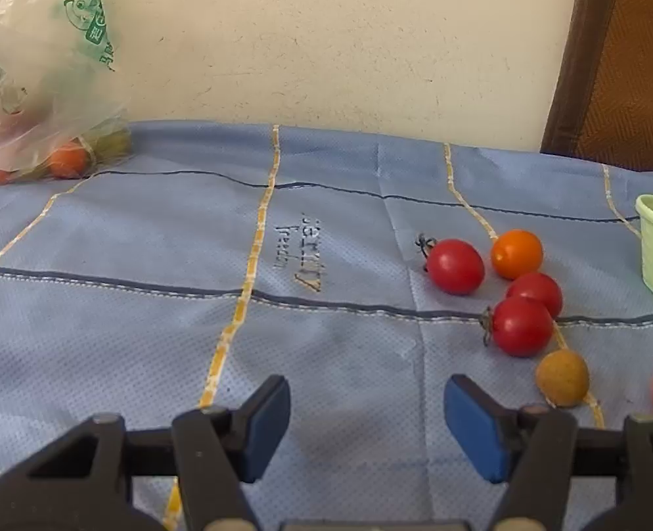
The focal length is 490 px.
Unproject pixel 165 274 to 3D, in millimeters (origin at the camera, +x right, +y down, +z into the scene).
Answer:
(-85, 4, 249)

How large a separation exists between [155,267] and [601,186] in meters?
0.397

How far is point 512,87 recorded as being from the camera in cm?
43.1

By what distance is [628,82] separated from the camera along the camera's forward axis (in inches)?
15.59

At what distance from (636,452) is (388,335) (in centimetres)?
15.2

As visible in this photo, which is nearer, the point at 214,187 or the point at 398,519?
the point at 398,519

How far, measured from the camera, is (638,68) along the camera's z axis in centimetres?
38.8

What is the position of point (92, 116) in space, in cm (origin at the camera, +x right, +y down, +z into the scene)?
(-20.5, -12.8, 37.8)

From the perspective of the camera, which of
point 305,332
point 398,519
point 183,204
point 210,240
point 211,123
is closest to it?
point 398,519

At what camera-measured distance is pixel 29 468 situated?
0.232 ft

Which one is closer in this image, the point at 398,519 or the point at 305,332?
the point at 398,519

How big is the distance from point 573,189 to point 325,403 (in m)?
0.353

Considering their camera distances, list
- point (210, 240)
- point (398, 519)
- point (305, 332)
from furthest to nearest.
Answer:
point (210, 240)
point (305, 332)
point (398, 519)

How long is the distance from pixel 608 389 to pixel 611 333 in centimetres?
5.1

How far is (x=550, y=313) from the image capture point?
22.4 cm

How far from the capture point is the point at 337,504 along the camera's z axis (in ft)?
0.471

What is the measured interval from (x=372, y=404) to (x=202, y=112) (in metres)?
0.363

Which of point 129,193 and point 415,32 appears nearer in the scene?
point 129,193

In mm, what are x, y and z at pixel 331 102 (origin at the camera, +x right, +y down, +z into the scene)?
(3, -154, 446)

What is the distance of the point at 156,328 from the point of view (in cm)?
20.8

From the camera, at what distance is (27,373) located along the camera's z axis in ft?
0.567

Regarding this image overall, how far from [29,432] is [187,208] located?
197 millimetres

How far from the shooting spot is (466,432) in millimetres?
115
